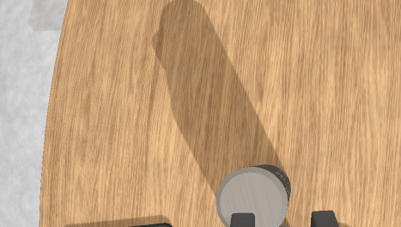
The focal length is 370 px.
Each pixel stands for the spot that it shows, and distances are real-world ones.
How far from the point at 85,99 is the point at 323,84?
0.949 feet

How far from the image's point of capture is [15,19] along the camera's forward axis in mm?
1636

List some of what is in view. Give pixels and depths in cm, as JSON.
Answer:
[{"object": "can", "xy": [255, 197], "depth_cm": 25.4}]

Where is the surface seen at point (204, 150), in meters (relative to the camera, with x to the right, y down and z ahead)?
(0.004, 0.040, 0.406)

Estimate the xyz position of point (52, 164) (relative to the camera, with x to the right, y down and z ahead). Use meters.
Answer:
(-0.196, 0.065, 0.457)

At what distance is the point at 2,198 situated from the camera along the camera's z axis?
1532 mm

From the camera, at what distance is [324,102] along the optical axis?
0.38 meters

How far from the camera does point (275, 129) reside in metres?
0.39

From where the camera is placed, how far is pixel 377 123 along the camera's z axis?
1.182 feet

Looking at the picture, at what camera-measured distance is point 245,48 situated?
1.339 ft

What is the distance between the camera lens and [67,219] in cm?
44.3

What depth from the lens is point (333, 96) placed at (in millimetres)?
376
